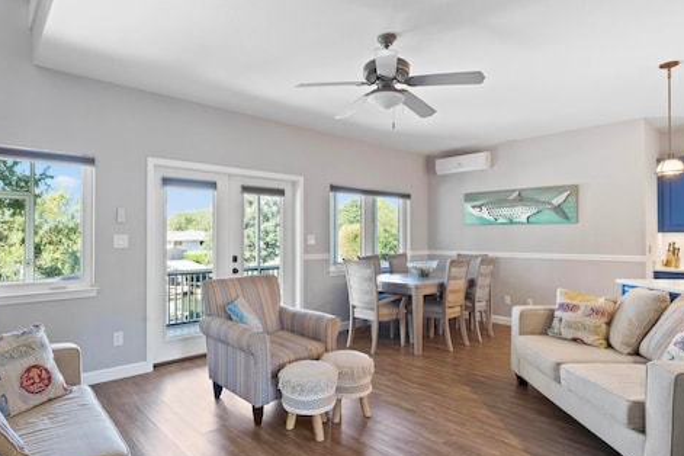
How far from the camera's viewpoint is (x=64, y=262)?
320 centimetres

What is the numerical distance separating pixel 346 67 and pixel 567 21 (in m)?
1.48

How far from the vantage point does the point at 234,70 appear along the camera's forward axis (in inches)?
126

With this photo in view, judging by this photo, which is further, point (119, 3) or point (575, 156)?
point (575, 156)

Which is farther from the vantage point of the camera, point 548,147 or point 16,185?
point 548,147

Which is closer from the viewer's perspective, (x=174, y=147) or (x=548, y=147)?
(x=174, y=147)

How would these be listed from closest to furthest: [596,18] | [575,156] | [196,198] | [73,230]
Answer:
1. [596,18]
2. [73,230]
3. [196,198]
4. [575,156]

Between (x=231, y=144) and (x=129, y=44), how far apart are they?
1570 millimetres

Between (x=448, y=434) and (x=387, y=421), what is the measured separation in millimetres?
391

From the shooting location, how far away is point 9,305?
2837 millimetres

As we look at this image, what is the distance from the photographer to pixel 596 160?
5307 mm

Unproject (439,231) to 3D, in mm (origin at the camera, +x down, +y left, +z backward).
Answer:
(58, -1555, -6780)

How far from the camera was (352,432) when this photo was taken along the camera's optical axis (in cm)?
260

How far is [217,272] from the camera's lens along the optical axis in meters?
4.14

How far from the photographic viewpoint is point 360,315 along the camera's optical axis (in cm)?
460

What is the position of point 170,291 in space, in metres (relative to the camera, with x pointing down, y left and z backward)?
(0.62, 1.70, -3.87)

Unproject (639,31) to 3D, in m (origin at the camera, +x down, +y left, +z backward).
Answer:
(-1.29, -1.93, -2.82)

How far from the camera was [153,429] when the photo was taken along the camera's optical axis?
254 cm

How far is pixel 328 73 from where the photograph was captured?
3337 millimetres

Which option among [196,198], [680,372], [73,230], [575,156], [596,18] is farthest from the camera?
[575,156]

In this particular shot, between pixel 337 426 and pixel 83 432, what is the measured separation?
5.19ft

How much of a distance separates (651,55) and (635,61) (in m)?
0.11

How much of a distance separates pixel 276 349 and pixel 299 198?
2419 mm
